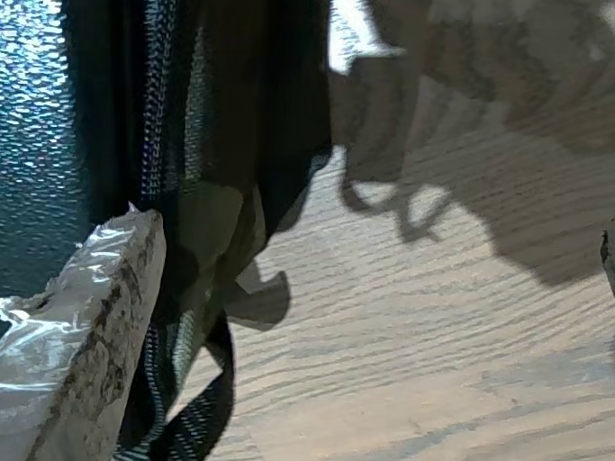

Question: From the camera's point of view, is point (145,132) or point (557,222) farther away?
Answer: point (557,222)

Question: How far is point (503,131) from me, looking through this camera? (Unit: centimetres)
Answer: about 25.5 centimeters

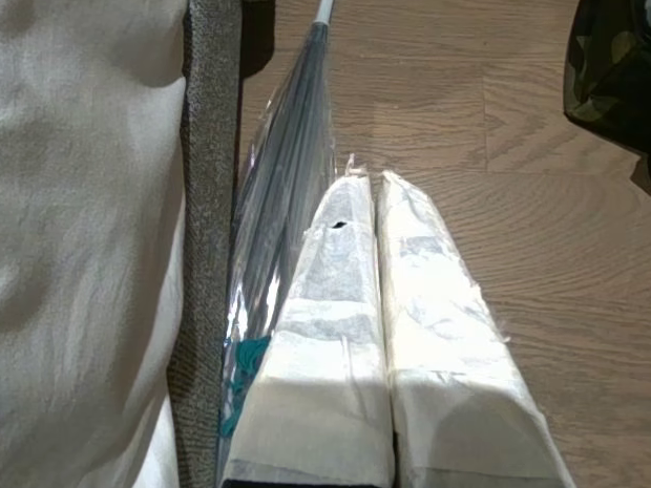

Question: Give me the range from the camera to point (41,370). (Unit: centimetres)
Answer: about 19.5 centimeters

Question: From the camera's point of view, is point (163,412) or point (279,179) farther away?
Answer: point (279,179)

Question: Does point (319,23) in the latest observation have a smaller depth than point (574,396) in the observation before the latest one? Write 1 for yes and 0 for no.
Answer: 0

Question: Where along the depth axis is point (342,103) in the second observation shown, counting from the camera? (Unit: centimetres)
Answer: about 75.2 centimeters

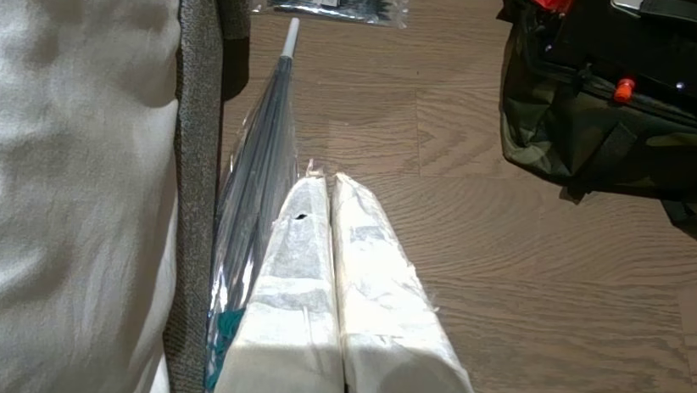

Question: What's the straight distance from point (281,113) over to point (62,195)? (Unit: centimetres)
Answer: about 57.1 centimeters

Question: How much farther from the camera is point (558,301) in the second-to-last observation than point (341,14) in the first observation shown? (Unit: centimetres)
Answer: 45.3 centimeters

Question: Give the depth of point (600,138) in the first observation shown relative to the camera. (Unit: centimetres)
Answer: about 25.1 centimeters

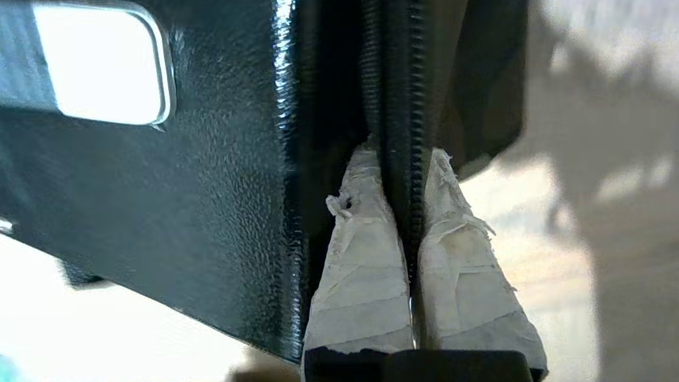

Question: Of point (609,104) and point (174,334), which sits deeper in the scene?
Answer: point (174,334)

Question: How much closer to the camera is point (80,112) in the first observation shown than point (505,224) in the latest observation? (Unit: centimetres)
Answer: 27.1 centimeters

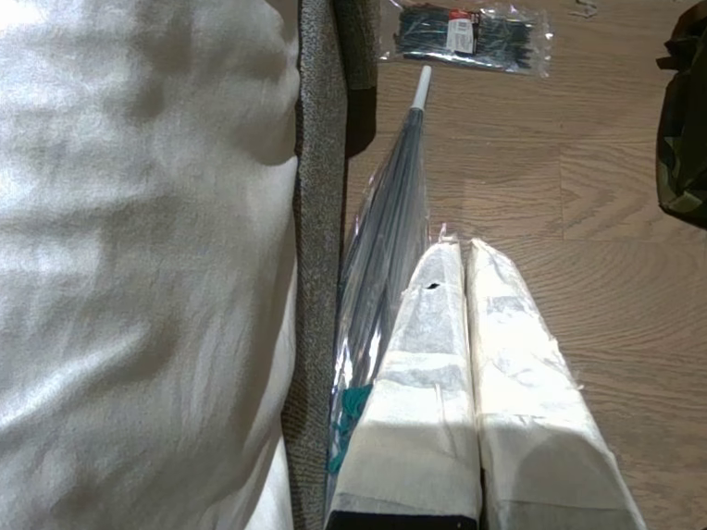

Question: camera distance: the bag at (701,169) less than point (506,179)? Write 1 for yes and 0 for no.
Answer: 1

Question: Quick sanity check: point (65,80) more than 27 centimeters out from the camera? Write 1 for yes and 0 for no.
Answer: 0

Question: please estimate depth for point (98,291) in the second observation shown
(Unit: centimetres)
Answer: about 22.6 centimeters

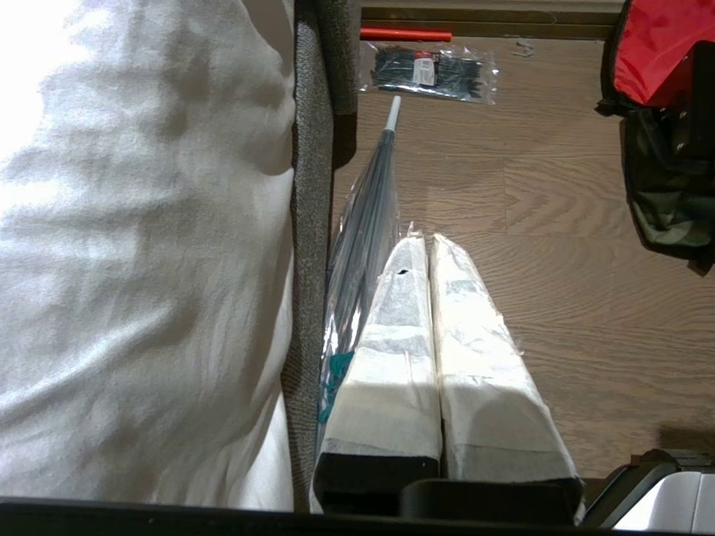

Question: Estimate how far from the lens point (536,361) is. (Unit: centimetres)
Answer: about 66.7 centimeters

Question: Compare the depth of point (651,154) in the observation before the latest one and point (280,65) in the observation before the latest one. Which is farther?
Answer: point (651,154) in the observation before the latest one

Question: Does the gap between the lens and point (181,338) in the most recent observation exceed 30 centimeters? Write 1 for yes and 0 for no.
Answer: 0

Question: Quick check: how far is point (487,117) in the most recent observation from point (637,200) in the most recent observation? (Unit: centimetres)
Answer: about 26.6 centimeters

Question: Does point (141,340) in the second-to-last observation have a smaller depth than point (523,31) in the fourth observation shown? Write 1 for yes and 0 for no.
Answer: 1

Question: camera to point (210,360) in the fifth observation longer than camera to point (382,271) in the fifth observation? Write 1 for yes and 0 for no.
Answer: 0

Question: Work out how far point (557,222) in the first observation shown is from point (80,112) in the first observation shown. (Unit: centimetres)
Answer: about 23.1 centimeters

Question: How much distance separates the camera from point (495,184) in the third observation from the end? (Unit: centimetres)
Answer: about 35.7 centimeters

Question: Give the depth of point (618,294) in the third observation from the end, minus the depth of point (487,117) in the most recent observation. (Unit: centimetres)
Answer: -37.9 centimeters

